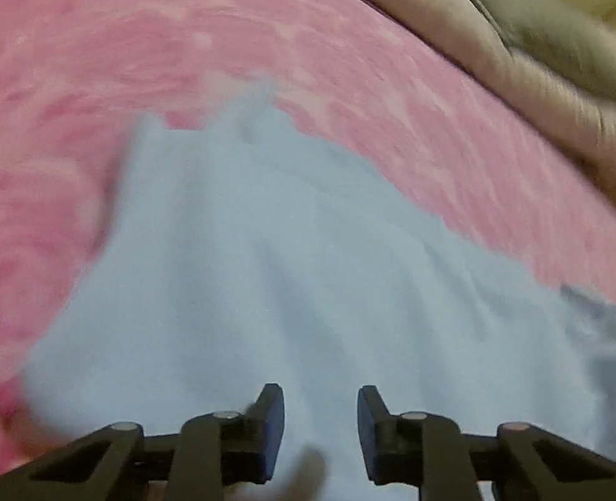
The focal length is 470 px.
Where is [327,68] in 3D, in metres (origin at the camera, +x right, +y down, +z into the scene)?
(0.019, -0.196, 0.479)

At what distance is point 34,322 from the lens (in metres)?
0.17

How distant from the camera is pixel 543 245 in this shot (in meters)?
0.55

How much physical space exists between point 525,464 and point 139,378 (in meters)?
0.12

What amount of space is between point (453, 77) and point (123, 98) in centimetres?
60.6

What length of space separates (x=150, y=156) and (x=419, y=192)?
10.98 inches

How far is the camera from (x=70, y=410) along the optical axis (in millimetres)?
133

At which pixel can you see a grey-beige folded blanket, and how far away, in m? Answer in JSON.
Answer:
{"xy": [553, 47], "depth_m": 0.799}

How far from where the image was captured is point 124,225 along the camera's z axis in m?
0.19

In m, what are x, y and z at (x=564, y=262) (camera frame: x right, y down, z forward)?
(0.344, 0.011, 0.566)

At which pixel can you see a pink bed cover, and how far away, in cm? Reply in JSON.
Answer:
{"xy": [23, 40], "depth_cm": 25.6}

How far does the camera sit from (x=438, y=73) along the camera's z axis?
691 mm

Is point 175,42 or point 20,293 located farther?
point 175,42

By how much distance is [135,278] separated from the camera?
0.571ft

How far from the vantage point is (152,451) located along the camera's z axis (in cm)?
8.6

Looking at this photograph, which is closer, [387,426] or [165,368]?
[387,426]

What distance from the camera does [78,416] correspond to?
0.438 ft

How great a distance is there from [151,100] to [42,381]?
21.7 cm

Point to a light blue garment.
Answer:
[273, 272]

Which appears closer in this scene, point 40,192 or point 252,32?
point 40,192
